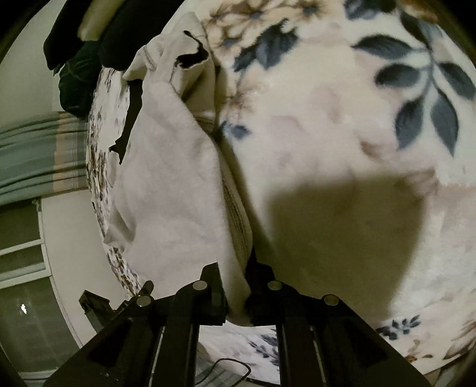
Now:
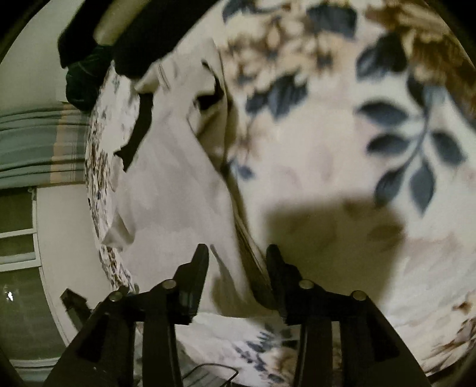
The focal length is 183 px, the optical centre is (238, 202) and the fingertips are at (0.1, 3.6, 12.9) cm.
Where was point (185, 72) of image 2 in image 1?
[168, 47]
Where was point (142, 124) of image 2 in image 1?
[133, 111]
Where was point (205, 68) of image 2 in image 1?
[186, 35]
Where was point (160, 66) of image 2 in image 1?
[145, 51]
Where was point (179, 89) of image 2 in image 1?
[164, 64]
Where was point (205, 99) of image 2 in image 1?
[186, 57]
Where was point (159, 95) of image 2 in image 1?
[146, 78]
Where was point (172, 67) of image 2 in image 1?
[156, 48]
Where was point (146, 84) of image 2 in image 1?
[134, 71]
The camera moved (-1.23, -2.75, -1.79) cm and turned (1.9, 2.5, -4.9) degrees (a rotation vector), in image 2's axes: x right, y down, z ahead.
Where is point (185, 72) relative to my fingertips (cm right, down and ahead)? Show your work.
Same point in image 1: (168, 47)
Lens distortion: too large to triangulate
Estimated depth ≈ 15.6 cm
Right of the camera ≈ -5.8 cm
Down from the camera ≈ -14.0 cm
From the fingertips = (right, down, depth) - fingertips = (-5.8, -14.0, 15.6) - (0.1, 3.6, 12.9) = (-5.9, -17.6, 2.7) cm
Between the fingers? no
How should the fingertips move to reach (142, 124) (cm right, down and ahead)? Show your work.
Same point in image 1: (133, 111)
Lens distortion: too large to triangulate
Estimated depth ≈ 24.3 cm
Right of the camera ≈ -15.1 cm
Down from the camera ≈ -12.3 cm
From the fingertips = (right, down, depth) - fingertips = (-15.1, -12.3, 24.3) - (0.1, 3.6, 12.9) = (-15.2, -15.9, 11.4) cm
Between the fingers? no
